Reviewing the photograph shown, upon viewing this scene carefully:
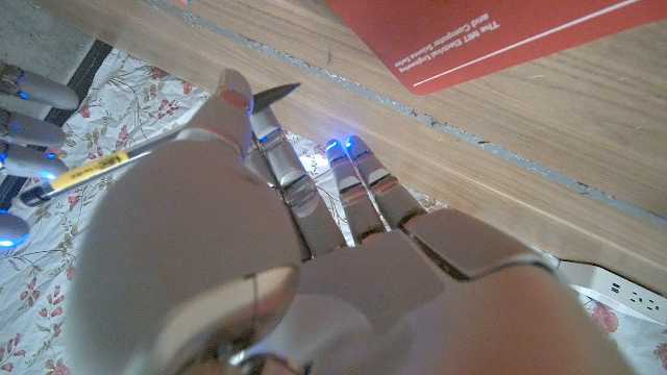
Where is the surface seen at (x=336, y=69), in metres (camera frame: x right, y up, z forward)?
(0.009, 0.131, 0.270)

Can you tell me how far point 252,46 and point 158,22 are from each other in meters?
0.19

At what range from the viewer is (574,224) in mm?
340

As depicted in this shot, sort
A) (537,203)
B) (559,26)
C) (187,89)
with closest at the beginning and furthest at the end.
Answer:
(559,26), (537,203), (187,89)

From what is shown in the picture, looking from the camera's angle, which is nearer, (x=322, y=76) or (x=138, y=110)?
(x=322, y=76)

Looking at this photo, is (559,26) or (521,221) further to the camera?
(521,221)

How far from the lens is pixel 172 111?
1.918 feet

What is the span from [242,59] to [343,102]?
6.54 inches

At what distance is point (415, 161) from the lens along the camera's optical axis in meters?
0.40

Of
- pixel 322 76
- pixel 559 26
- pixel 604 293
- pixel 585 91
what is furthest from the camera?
pixel 604 293

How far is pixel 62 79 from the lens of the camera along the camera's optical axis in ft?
2.06

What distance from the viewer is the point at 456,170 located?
1.164 ft

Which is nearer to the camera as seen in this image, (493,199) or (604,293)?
(493,199)

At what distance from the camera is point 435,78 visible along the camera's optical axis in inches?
6.51

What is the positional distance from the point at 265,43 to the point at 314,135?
23.5 cm

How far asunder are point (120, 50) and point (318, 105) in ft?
2.08

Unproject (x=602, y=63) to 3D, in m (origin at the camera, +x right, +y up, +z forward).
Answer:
(0.171, 0.074, 0.146)

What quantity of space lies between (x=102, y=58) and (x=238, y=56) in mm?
567

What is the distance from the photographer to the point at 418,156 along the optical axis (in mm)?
372

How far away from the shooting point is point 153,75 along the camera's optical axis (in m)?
0.61

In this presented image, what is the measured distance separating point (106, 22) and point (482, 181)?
0.75 metres

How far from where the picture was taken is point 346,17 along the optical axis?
0.499 ft

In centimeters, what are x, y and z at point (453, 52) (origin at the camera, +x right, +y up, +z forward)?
(7.6, 7.8, 14.1)
